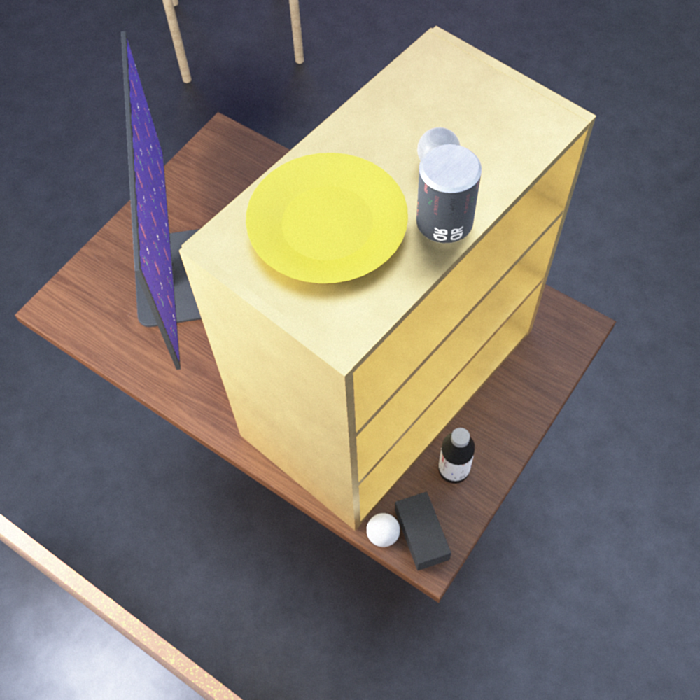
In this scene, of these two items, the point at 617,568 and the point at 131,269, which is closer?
the point at 131,269

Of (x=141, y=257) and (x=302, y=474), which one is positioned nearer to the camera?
(x=141, y=257)

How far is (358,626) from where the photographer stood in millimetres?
2100

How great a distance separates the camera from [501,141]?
1.222 meters

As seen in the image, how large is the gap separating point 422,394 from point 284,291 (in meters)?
0.432

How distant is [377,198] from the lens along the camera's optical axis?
3.835 ft

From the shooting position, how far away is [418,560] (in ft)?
4.925

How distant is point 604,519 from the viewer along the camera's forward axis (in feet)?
7.248

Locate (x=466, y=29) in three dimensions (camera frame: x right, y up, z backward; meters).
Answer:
(0.397, 1.094, -3.052)

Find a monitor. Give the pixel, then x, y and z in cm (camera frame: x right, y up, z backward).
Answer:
(153, 222), at (-34.7, 22.6, -158.4)

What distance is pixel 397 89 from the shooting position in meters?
1.274

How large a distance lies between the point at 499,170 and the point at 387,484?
25.15 inches

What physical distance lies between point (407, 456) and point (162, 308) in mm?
508

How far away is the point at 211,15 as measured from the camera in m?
3.117

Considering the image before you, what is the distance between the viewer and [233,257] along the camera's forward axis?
114.1cm

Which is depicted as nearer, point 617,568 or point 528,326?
point 528,326

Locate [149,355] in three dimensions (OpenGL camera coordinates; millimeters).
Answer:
(-393, -10, -1755)

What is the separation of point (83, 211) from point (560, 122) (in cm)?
184.5

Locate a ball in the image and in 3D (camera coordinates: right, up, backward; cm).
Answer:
[383, 530], at (5.6, -30.5, -151.6)
